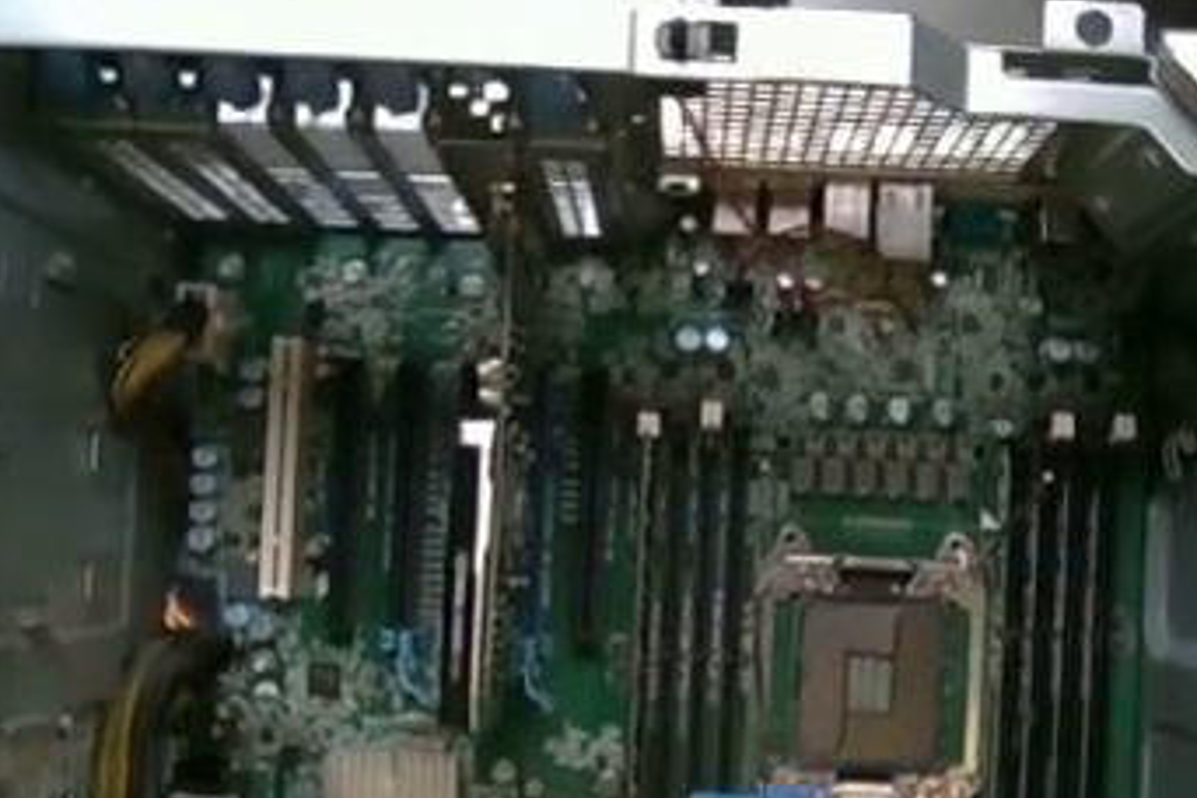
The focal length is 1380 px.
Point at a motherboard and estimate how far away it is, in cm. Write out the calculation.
Position in the image: (572, 540)
Edges: (222, 620), (1134, 667)
Span in the image = √((1134 − 222)² + (667 − 620)²) = 913 px
Real span ≈ 30.6 cm
Depth = focal length × real span ÷ span in the image = 1380 × 30.6 ÷ 913 = 46.3 cm
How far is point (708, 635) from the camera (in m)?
0.461
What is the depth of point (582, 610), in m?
0.453
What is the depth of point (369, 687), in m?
0.465
